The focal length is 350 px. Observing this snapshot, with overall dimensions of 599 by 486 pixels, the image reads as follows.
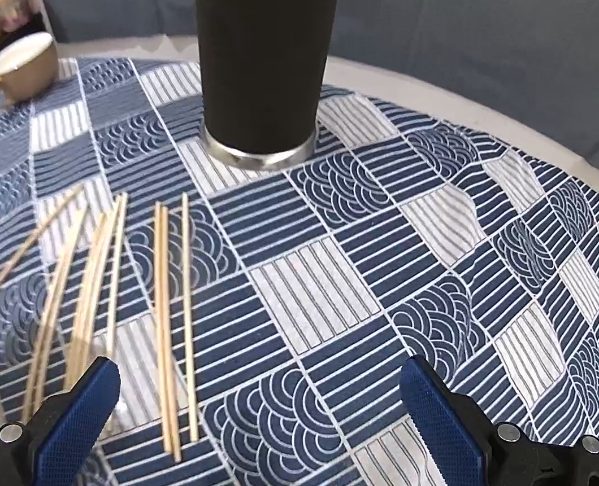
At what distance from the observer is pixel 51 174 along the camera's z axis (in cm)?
27.3

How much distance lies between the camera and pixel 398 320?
0.811ft

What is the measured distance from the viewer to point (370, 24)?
36.5cm

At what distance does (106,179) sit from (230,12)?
0.18m

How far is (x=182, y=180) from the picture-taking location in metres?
0.29

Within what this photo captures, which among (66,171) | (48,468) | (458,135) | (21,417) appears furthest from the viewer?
(458,135)

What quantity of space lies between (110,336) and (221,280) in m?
0.09

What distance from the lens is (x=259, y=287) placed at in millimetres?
245

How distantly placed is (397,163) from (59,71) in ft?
1.53

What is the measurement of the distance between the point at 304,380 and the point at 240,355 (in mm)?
45

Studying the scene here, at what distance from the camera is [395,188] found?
315mm

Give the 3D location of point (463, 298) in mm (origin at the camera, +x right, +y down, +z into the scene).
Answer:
(137, 44, 262)

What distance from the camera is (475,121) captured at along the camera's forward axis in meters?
0.40

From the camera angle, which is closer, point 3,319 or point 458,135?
point 3,319

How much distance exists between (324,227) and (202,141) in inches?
5.65

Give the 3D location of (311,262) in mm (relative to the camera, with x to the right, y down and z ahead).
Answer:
(9, 15, 262)

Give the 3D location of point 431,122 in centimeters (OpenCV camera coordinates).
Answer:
(16.2, -14.5, 38.2)

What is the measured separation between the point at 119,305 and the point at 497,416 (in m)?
0.30

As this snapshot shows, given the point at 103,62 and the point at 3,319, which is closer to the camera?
the point at 3,319

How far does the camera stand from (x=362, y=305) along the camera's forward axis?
0.818ft

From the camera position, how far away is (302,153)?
0.31m

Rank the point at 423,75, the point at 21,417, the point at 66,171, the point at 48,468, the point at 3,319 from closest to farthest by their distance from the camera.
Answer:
the point at 48,468 < the point at 21,417 < the point at 3,319 < the point at 66,171 < the point at 423,75

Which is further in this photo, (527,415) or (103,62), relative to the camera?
(103,62)
